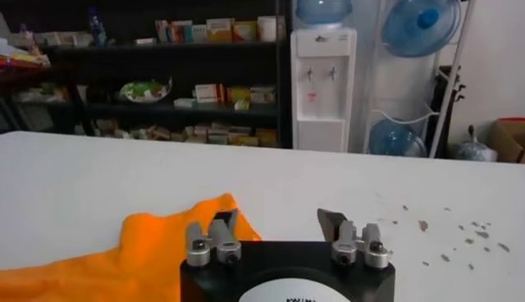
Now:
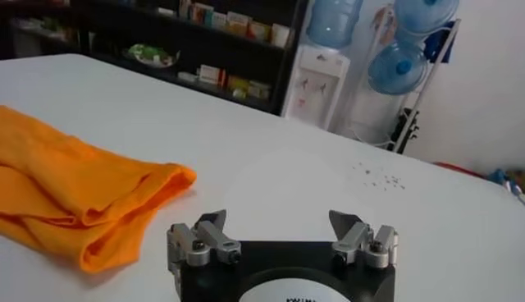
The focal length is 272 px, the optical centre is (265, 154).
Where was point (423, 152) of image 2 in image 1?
[477, 111]
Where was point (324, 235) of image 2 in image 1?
out of view
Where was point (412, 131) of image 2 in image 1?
[457, 92]
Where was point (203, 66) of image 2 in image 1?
[197, 87]
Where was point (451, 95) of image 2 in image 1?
[499, 33]
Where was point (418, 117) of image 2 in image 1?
[460, 73]
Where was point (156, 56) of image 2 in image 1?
[146, 91]
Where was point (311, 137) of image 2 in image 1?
[317, 171]
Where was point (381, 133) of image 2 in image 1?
[418, 104]
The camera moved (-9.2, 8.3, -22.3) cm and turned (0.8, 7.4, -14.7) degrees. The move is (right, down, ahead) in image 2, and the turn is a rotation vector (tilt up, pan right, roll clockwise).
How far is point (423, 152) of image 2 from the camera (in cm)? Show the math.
In image 1: (477, 111)
Lens distortion: small
Without the rotation = (477, 111) rotated by (-0.8, -7.4, 14.7) degrees = (429, 165)
Parallax in y = 165 - 152 = 13 px
Pixels from centre = 165 - 154 = 11 px
Depth = (focal length * move down - pixels from centre * move ahead) / parallax = (272 * 8.3 - 11 * (-22.3)) / 13 = (2257.6 - (-245.3)) / 13 = 2502.9 / 13 = 192.5 cm
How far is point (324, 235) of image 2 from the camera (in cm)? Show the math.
In image 1: out of view, so can't triangulate
Estimated depth: about 36.0 cm
